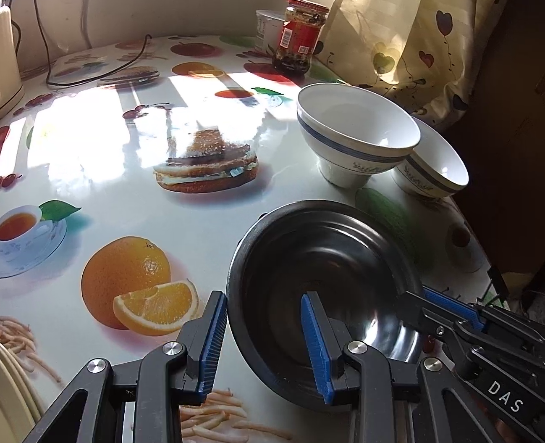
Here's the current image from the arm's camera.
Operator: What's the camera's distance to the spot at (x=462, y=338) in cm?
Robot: 9 centimeters, roughly.
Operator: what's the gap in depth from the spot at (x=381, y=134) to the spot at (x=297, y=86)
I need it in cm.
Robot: The spot at (x=297, y=86) sits 14 centimeters further back.
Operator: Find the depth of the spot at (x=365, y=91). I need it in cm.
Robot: Roughly 23 centimeters.
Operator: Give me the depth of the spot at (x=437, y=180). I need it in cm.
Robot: It's 21 centimeters away.
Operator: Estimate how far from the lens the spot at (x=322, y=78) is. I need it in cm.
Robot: 40 centimeters.
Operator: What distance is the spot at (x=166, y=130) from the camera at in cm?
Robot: Roughly 23 centimeters.
